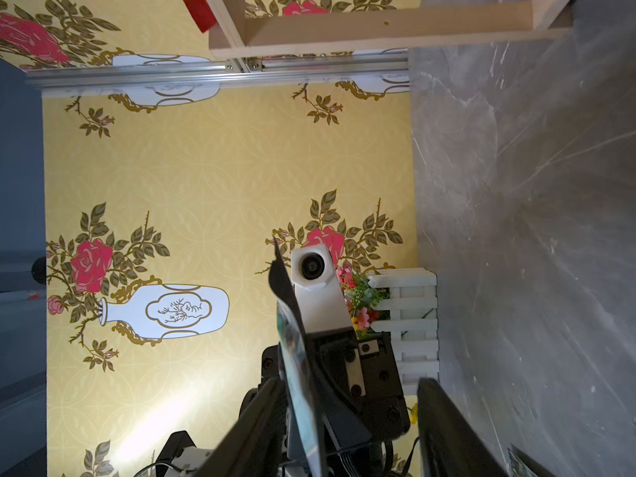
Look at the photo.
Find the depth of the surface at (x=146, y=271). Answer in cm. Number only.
73.4

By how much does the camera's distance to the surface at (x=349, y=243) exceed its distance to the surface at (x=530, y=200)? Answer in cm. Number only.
47.1

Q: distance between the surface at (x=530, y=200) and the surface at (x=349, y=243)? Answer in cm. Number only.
48.1

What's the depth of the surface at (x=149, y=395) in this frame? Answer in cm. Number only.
72.3

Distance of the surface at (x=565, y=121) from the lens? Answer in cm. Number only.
16.1

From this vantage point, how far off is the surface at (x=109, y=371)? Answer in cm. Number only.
73.7

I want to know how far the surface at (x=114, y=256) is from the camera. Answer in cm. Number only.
74.5

